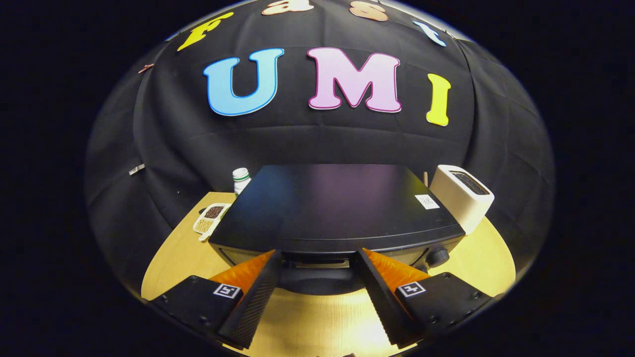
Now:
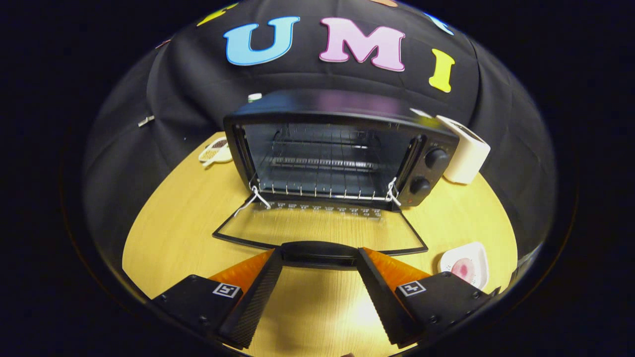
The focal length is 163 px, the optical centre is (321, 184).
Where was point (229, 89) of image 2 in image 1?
[216, 144]
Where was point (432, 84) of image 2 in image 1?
[429, 120]
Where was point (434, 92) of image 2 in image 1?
[432, 129]
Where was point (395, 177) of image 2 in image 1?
hidden
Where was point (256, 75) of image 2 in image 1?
[243, 128]
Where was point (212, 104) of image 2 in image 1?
[202, 158]
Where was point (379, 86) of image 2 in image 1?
[374, 133]
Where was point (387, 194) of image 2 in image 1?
hidden
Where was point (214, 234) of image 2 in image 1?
hidden
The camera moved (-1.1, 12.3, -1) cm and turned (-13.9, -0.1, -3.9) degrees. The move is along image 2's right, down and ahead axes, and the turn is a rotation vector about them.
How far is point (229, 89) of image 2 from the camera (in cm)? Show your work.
Same point in image 1: (216, 144)
Lens distortion: too large to triangulate
Depth ≈ 50.3 cm
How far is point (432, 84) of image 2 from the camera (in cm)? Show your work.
Same point in image 1: (429, 120)
Lens distortion: too large to triangulate
Depth ≈ 48.0 cm
